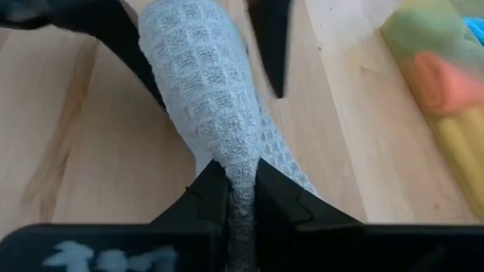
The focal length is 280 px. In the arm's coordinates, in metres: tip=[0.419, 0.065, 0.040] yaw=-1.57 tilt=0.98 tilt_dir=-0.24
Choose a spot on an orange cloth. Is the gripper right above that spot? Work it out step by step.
Orange cloth: at (450, 88)
Spot straight below the gripper: (235, 166)
Gap right in the image ≈ 0.219 m
Gap up in the image ≈ 0.112 m
Image right, in the arm's axes = (cos(yaw), sin(yaw)) = (cos(-1.57), sin(-1.57)) = (0.001, -1.000)
Image up, in the arm's axes = (-sin(yaw), cos(yaw)) = (1.000, 0.001)
Move = gap right × image right + gap up × image up = 0.219 × (0.001, -1.000) + 0.112 × (1.000, 0.001) = (0.112, -0.219) m
Target = tip + move = (0.419, 0.065) + (0.112, -0.219) = (0.531, -0.154) m
Length of the move = √(0.112² + (-0.219)²) = 0.246 m
Lined up (within 0.02 m)? 0.246 ≥ 0.02, so no
